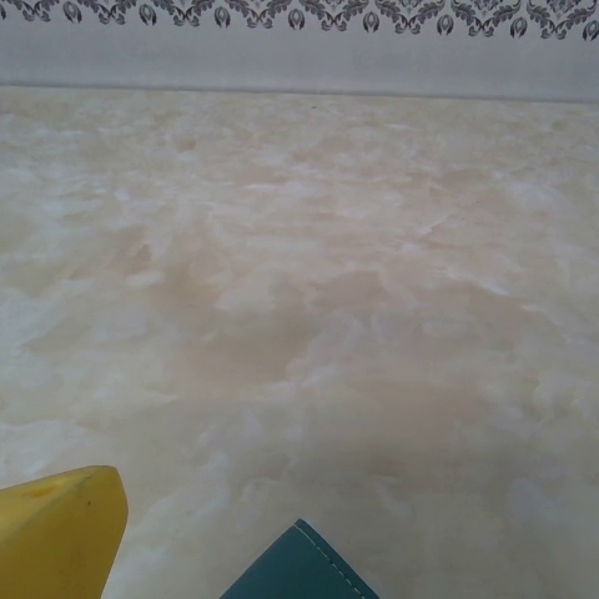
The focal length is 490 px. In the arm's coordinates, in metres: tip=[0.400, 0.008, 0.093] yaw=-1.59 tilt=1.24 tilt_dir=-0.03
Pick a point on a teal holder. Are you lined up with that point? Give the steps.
Teal holder: at (298, 568)
Spot straight below the gripper: (364, 589)
Error right in the image ≈ -0.019 m
Error up in the image ≈ 0.006 m
Image right, in the arm's axes = (cos(yaw), sin(yaw)) = (cos(-1.59), sin(-1.59)) = (-0.019, -1.000)
Image up, in the arm's axes = (-sin(yaw), cos(yaw)) = (1.000, -0.019)
Move = error right · image right + error up · image up = -0.019 · (-0.019, -1.000) + 0.006 · (1.000, -0.019) = (0.006, 0.019) m
Goal = tip + move = (0.400, 0.008) + (0.006, 0.019) = (0.406, 0.027) m
Length of the move = √(0.006² + 0.019²) = 0.01992 m
Lined up (within 0.02 m)? 0.01992 < 0.02, so yes
